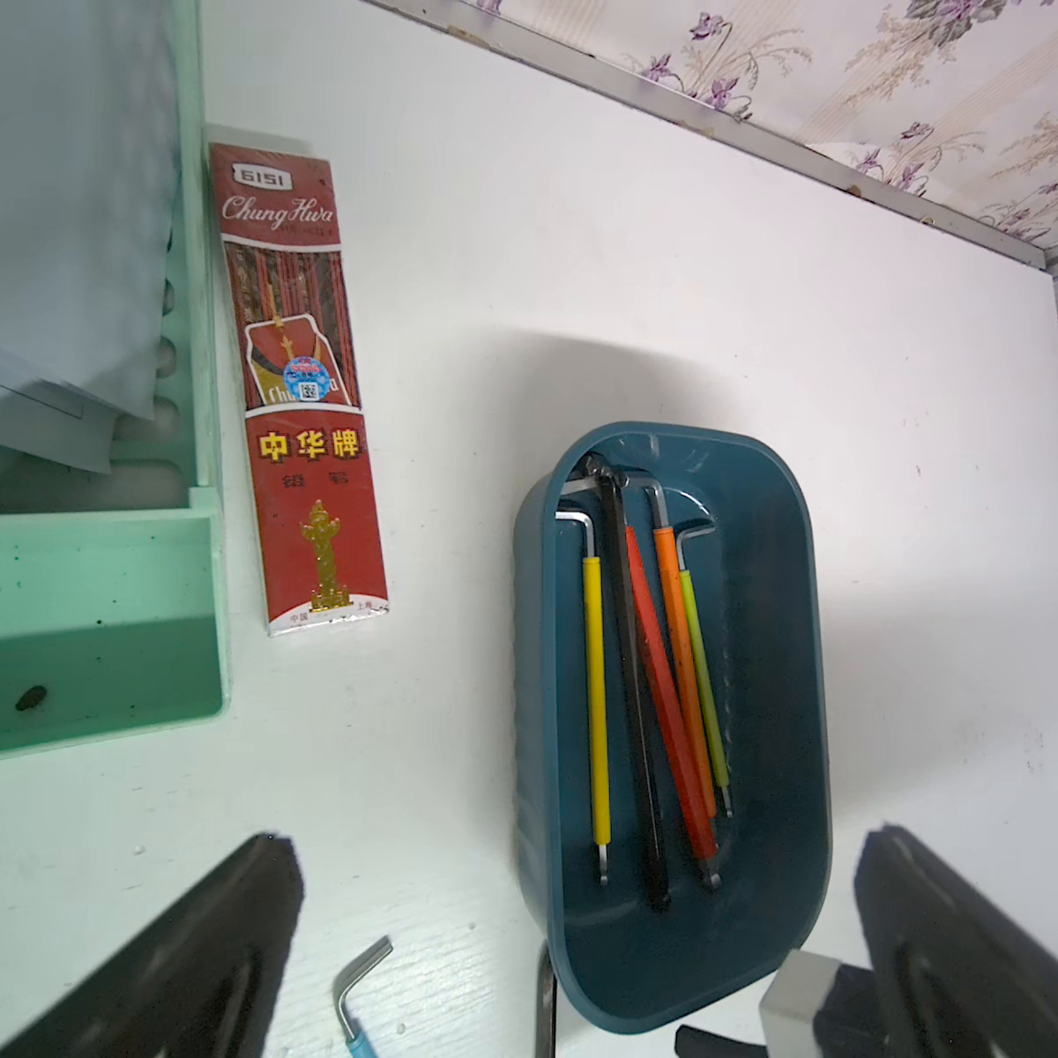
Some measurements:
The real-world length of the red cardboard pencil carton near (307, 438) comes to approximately 192 mm.
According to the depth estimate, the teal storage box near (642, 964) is 281 mm from the camera.
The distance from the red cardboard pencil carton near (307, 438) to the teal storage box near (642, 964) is 273 mm.
